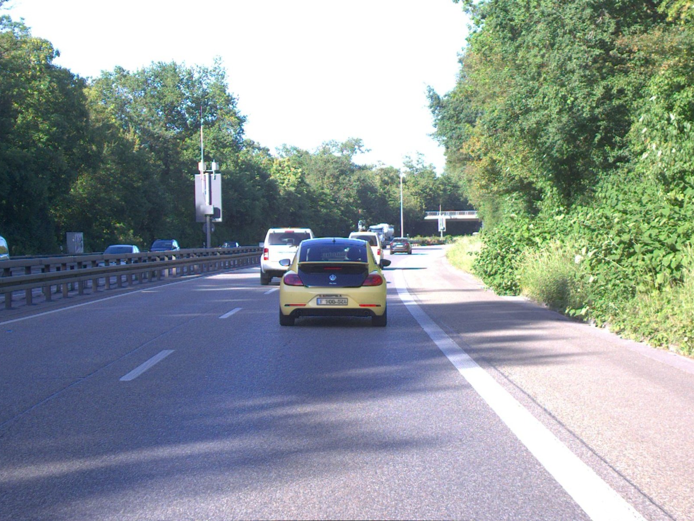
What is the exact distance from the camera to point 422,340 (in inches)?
829

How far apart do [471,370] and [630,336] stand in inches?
262

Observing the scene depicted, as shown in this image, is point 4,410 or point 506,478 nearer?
point 506,478

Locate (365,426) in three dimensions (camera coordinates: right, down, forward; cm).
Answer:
(15, 130, 1176)

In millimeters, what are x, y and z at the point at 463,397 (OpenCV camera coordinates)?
(1085, 1261, 13854)

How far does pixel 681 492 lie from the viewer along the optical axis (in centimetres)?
898

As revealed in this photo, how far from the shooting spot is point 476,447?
1069 cm

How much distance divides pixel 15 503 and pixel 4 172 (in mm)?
71704

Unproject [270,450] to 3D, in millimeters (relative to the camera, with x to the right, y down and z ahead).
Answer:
(-531, 1314, 10356)

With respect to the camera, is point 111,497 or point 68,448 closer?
point 111,497

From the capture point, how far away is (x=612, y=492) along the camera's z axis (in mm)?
8945

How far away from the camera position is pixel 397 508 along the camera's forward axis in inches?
331

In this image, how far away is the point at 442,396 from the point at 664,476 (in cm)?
441

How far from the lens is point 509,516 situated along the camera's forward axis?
8.21 metres

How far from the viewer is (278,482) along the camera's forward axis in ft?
30.0

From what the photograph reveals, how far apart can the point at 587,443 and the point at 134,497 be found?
3.84m

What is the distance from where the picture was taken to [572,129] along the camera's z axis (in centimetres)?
4590

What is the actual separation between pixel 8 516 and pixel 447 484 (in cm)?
265

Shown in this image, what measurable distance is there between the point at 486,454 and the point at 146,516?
10.1 feet

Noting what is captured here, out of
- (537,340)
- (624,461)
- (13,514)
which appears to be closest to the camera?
(13,514)

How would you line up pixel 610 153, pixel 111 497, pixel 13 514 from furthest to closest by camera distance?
pixel 610 153
pixel 111 497
pixel 13 514

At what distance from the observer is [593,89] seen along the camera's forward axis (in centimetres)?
4203

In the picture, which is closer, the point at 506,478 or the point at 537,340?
the point at 506,478
